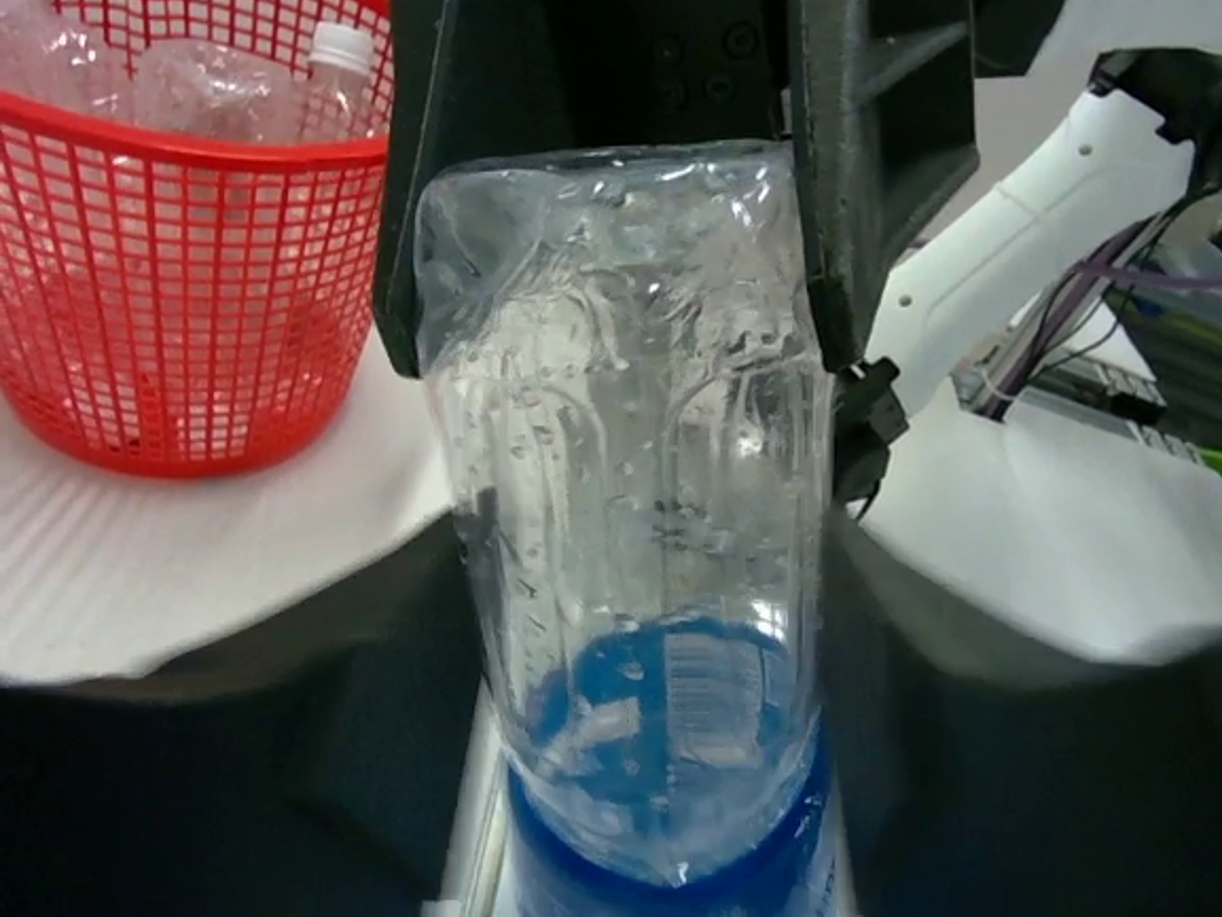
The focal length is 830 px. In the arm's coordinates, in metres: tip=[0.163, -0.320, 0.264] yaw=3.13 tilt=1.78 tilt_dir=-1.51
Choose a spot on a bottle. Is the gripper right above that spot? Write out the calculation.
Bottle: at (58, 64)
Spot straight below the gripper: (650, 511)
Error right in the image ≈ -0.244 m
Error up in the image ≈ 0.256 m
Image right, in the arm's axes = (cos(yaw), sin(yaw)) = (cos(3.13), sin(3.13)) = (-1.000, 0.012)
Image up, in the arm's axes = (-sin(yaw), cos(yaw)) = (-0.012, -1.000)
Move = error right · image right + error up · image up = -0.244 · (-1.000, 0.012) + 0.256 · (-0.012, -1.000) = (0.241, -0.259) m
Target = tip + move = (0.163, -0.320) + (0.241, -0.259) = (0.404, -0.579) m
Length of the move = √(0.241² + (-0.259)²) = 0.354 m
Lined up (within 0.02 m)? 0.354 ≥ 0.02, so no
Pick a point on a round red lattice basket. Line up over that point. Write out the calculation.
Round red lattice basket: at (185, 276)
Spot straight below the gripper: (650, 511)
Error right in the image ≈ -0.164 m
Error up in the image ≈ 0.188 m
Image right, in the arm's axes = (cos(yaw), sin(yaw)) = (cos(3.13), sin(3.13)) = (-1.000, 0.012)
Image up, in the arm's axes = (-sin(yaw), cos(yaw)) = (-0.012, -1.000)
Move = error right · image right + error up · image up = -0.164 · (-1.000, 0.012) + 0.188 · (-0.012, -1.000) = (0.162, -0.190) m
Target = tip + move = (0.163, -0.320) + (0.162, -0.190) = (0.325, -0.510) m
Length of the move = √(0.162² + (-0.190)²) = 0.250 m
Lined up already (within 0.02 m)? 0.250 ≥ 0.02, so no
